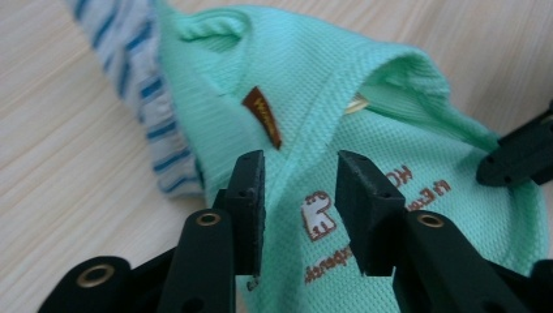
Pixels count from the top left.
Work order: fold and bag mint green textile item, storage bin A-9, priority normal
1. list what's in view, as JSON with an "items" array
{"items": ["mint green textured fabric with brown printing", "blue and white striped fabric", "small brown tag", "black gripper jaws", "black part at the right edge", "pale wood-grain surface"]}
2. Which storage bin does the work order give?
The work order gives storage bin A-9.
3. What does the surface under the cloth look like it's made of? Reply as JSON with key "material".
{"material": "wood or wood-look laminate"}
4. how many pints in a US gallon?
8 pints
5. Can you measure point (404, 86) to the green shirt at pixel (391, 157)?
1.4 in
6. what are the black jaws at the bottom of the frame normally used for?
gripping and picking things up
